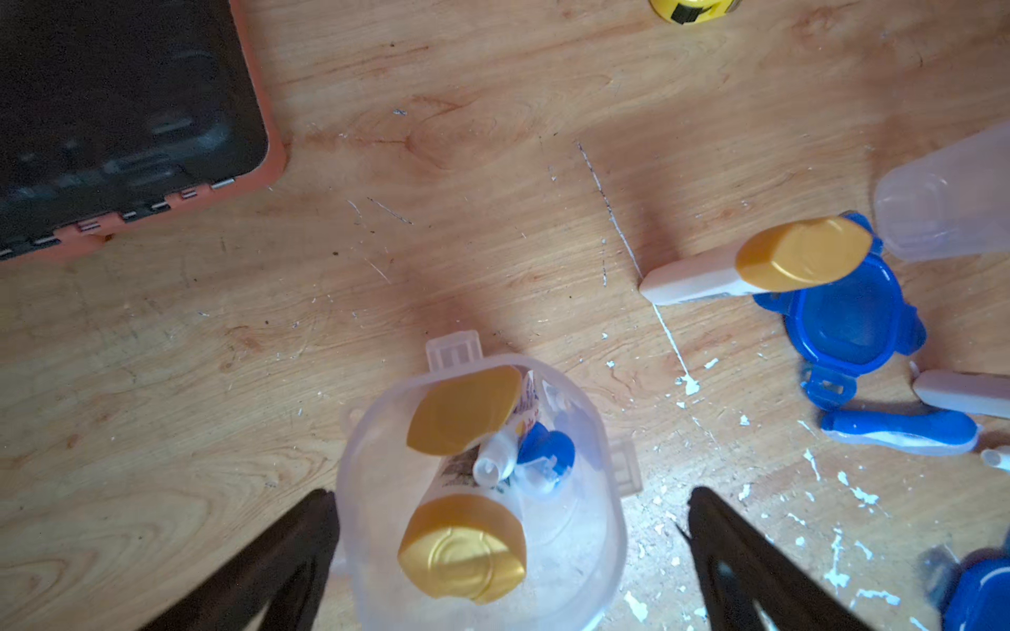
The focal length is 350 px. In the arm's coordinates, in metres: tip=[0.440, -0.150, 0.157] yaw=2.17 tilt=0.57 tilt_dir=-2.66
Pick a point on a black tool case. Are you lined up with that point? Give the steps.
Black tool case: at (121, 109)
Spot straight below the gripper: (494, 409)
Gap right in the picture ≈ -0.188 m
Gap up in the picture ≈ 0.149 m
Picture right, in the arm's axes = (cos(yaw), sin(yaw)) = (cos(2.17), sin(2.17)) = (-0.564, 0.826)
Picture up, in the arm's axes = (-sin(yaw), cos(yaw)) = (-0.826, -0.564)
Move = gap right × picture right + gap up × picture up = -0.188 × (-0.564, 0.826) + 0.149 × (-0.826, -0.564) = (-0.017, -0.239) m
Target = tip + move = (0.440, -0.150) + (-0.017, -0.239) = (0.423, -0.389) m
Distance to move = √((-0.017)² + (-0.239)²) = 0.240 m
Lined up (within 0.02 m)? 0.240 ≥ 0.02, so no
